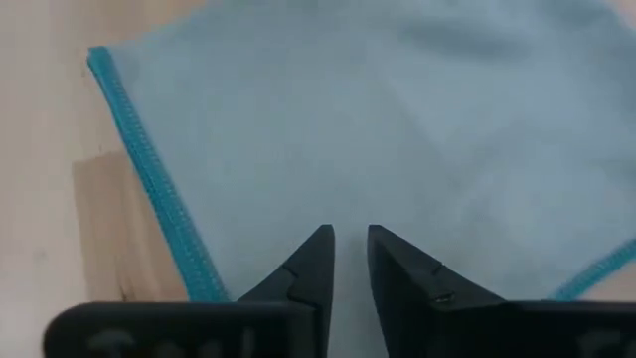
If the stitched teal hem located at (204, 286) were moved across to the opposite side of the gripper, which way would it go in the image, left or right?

Right

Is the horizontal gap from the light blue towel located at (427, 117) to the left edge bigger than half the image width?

Yes

